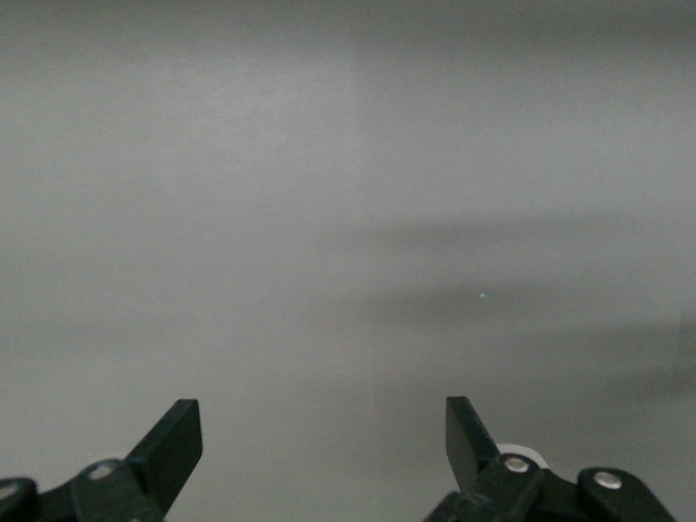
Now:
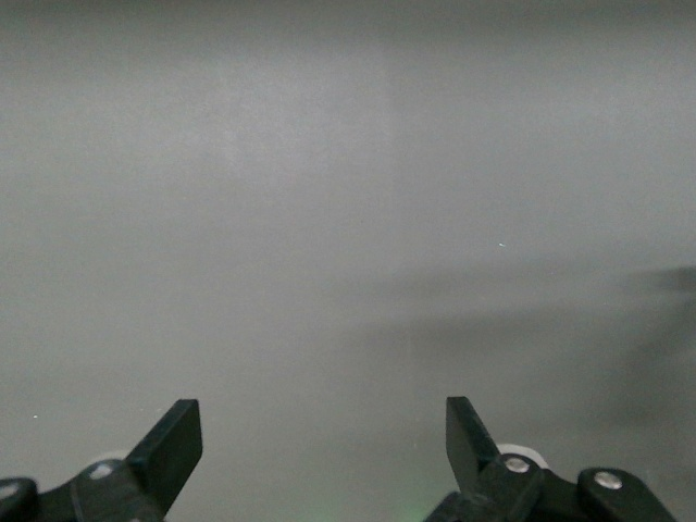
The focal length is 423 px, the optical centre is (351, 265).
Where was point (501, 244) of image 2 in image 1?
[483, 295]
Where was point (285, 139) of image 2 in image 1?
[234, 163]
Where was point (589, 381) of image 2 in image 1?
[572, 446]
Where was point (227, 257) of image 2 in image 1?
[166, 294]
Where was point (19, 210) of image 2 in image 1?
out of view
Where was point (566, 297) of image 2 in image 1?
[552, 356]
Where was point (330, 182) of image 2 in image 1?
[286, 215]
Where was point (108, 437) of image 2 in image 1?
hidden
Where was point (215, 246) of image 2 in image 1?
[152, 282]
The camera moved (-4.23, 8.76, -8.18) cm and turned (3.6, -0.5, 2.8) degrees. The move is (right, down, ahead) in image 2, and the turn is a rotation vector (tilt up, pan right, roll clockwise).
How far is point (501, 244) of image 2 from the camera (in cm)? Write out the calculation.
Match in image 1: (483, 295)
Lens distortion: small
Corrected for the turn = (483, 295) rotated by (-3.6, 0.5, -2.8) degrees = (490, 315)
Disparity in y = 315 - 244 = 71 px
Pixels from centre = 315 - 265 = 50 px
Depth = (focal length × move down - pixels from centre × move ahead) / disparity = (423 × 8.76 - 50 × (-8.18)) / 71 = (3705.48 - (-409)) / 71 = 4114.48 / 71 = 58.0 cm
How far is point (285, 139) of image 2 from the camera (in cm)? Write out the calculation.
Match in image 1: (234, 163)
Lens distortion: small
Corrected for the turn = (234, 163) rotated by (-3.6, 0.5, -2.8) degrees = (235, 197)
Disparity in y = 197 - 139 = 58 px
Pixels from centre = 197 - 265 = -68 px
Depth = (focal length × move down - pixels from centre × move ahead) / disparity = (423 × 8.76 - (-68) × (-8.18)) / 58 = (3705.48 - 556.24) / 58 = 3149.24 / 58 = 54.3 cm
